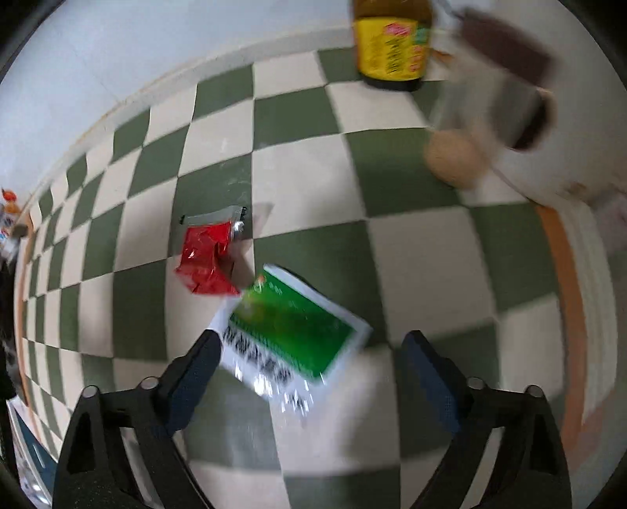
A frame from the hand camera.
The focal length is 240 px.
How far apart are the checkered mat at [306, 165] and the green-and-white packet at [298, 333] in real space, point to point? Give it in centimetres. Estimated: 12.1 cm.
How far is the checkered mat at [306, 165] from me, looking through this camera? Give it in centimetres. Roughly 17.2 cm from the viewpoint.
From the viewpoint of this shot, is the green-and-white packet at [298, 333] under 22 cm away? Yes
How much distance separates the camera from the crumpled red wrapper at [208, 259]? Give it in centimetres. Looks like 15.7 cm.
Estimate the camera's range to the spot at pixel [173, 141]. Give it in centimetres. Looks like 20.4 cm.
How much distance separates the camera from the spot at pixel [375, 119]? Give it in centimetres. I'd say 17.7 cm.
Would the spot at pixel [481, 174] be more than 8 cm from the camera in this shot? Yes
